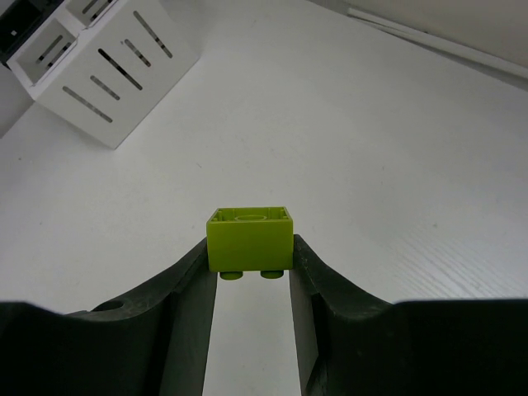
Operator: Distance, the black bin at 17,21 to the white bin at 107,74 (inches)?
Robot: Somewhere around 8.1 inches.
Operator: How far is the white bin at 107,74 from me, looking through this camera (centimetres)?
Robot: The depth is 40.9 centimetres.
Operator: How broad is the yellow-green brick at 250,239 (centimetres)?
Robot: It measures about 3.2 centimetres.
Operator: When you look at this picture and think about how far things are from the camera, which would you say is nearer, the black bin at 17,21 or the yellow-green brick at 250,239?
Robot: Going with the yellow-green brick.
